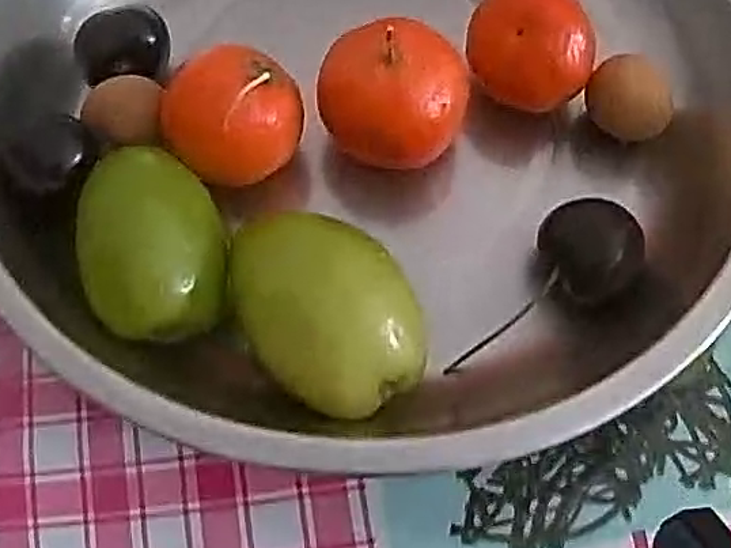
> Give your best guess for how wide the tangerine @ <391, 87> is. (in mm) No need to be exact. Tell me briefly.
Looks like 38 mm.
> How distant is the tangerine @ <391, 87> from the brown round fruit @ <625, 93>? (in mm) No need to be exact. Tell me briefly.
approx 67 mm
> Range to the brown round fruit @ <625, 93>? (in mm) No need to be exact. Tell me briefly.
Estimated at 211 mm.
